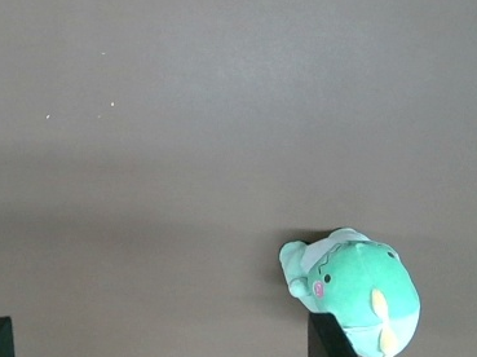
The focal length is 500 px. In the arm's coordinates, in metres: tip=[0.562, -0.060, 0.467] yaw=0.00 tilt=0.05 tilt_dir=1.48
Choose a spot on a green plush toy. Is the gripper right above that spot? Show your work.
Green plush toy: at (350, 276)
Spot straight below the gripper: (180, 163)
Gap right in the image ≈ 0.163 m
Gap up in the image ≈ -0.091 m
Image right, in the arm's axes = (cos(yaw), sin(yaw)) = (cos(0.00), sin(0.00)) = (1.000, 0.000)
Image up, in the arm's axes = (-sin(yaw), cos(yaw)) = (0.000, 1.000)
Move = gap right · image right + gap up · image up = 0.163 · (1.000, 0.000) + (-0.091) · (0.000, 1.000) = (0.163, -0.091) m
Target = tip + move = (0.562, -0.060) + (0.163, -0.091) = (0.725, -0.151) m
Distance to move = √(0.163² + (-0.091)²) = 0.187 m
Lined up (within 0.02 m)? 0.187 ≥ 0.02, so no
